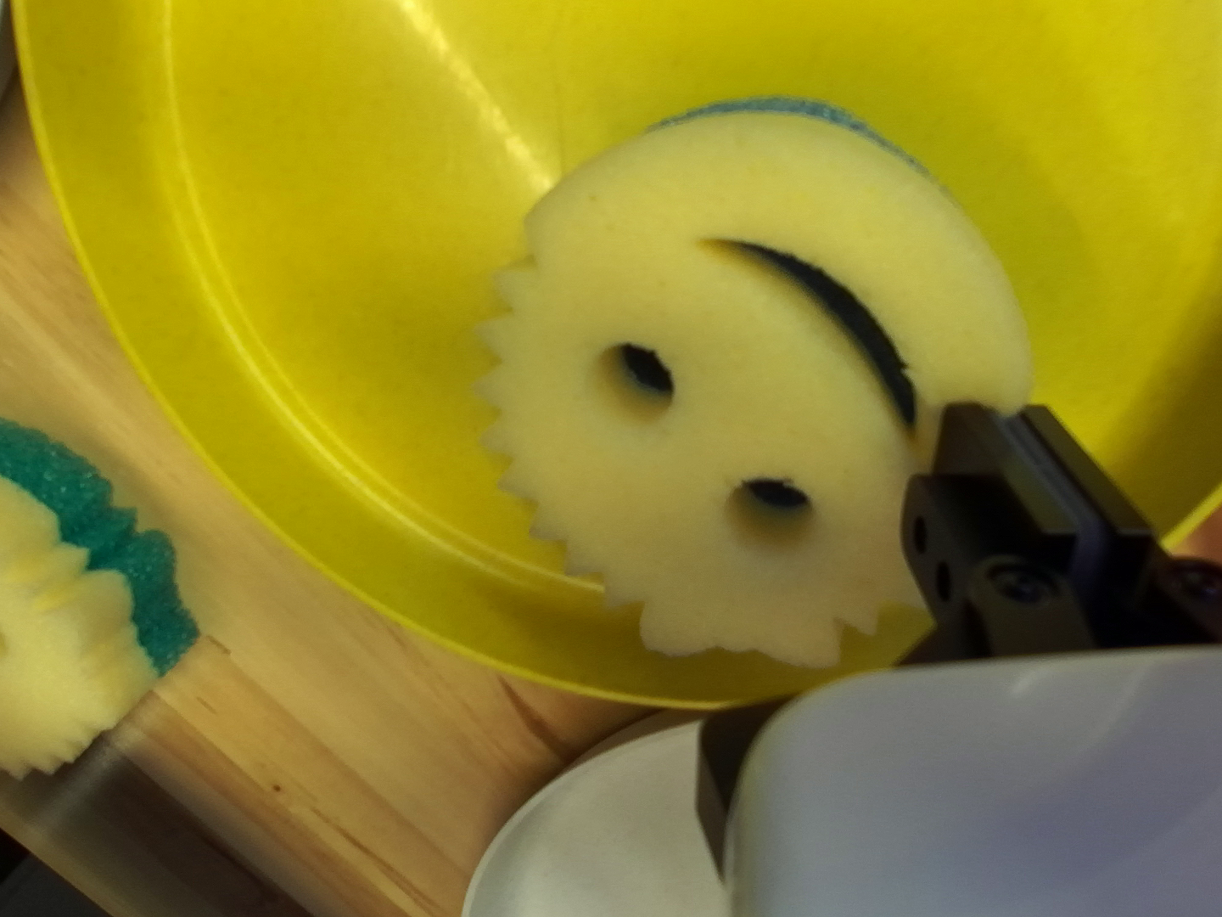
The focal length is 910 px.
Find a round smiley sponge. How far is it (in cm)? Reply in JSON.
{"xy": [759, 297], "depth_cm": 14.7}
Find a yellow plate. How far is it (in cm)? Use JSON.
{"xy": [306, 151], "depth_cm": 19.7}
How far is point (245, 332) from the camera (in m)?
0.217
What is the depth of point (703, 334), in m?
0.153
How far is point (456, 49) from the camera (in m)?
0.182
